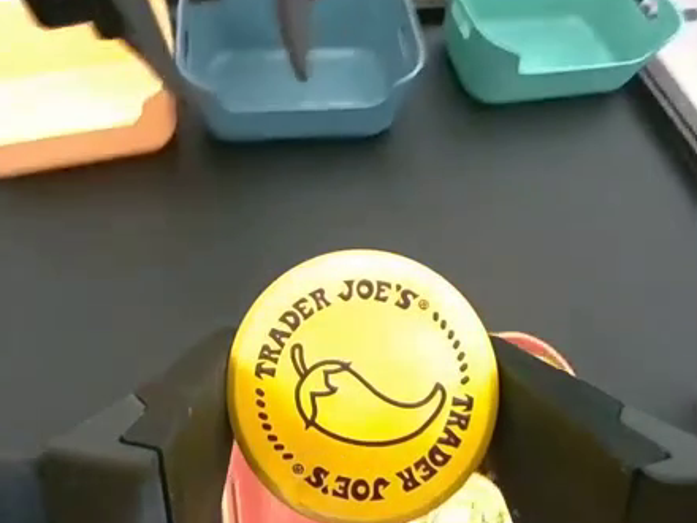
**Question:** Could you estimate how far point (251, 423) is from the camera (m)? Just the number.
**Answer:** 0.09

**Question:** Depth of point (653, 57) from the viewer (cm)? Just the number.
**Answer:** 55

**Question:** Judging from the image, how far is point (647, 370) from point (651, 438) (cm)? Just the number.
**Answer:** 38

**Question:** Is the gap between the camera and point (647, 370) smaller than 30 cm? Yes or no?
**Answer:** no

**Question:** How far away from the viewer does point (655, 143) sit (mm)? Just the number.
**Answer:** 518

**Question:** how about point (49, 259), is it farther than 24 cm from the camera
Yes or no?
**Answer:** yes

